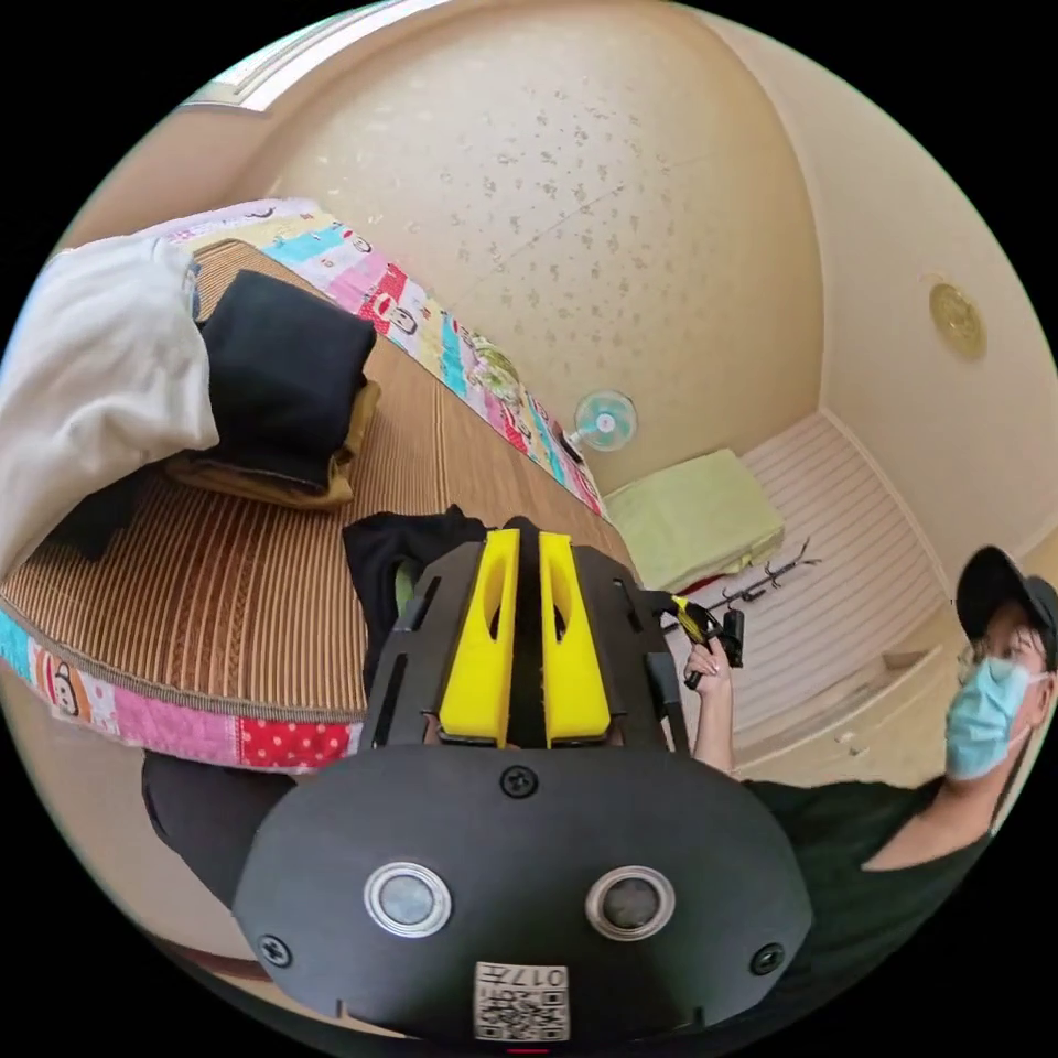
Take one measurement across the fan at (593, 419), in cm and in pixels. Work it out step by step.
True size ~ 35.6 cm
Edges: (579, 405), (621, 447)
Size in the image = sqrt((621 - 579)**2 + (447 - 405)**2) = 59 px
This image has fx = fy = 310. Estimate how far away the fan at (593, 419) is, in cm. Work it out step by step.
Depth = focal length * true size / size in the image = 310 * 35.6 / 59 = 187.1 cm
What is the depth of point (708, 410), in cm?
212.0
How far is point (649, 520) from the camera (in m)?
2.488
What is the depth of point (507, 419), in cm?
122.5
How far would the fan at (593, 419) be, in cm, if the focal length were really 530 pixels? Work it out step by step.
Depth = focal length * true size / size in the image = 530 * 35.6 / 59 = 319.8 cm
